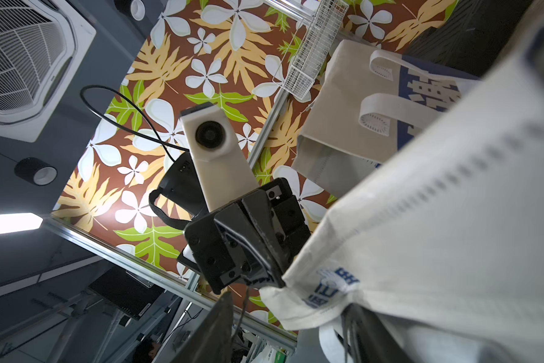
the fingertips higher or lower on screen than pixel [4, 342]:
higher
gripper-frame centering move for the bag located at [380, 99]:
0.083 meters right, 0.068 meters up
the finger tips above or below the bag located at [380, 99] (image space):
below
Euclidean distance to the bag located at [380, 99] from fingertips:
0.176 meters
